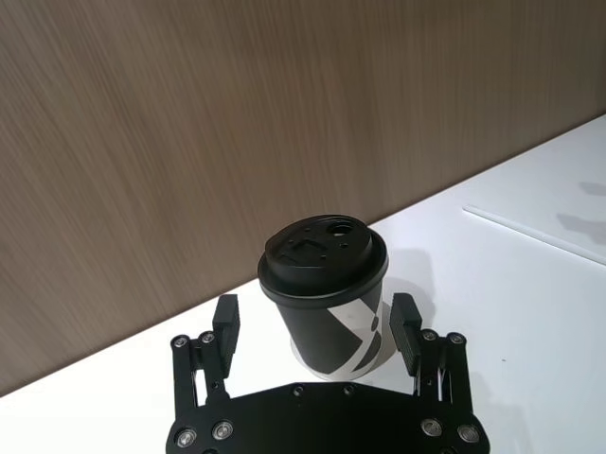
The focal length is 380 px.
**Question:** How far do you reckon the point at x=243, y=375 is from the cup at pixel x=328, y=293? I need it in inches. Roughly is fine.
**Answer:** 6

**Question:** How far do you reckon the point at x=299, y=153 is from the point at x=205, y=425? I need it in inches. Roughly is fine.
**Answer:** 12

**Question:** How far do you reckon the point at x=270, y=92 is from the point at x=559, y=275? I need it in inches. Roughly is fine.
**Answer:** 12

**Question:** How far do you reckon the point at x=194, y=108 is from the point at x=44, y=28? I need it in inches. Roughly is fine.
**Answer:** 4

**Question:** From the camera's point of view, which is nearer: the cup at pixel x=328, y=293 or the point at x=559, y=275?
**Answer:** cup at pixel x=328, y=293

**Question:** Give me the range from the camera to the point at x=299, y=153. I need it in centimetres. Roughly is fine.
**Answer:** 38

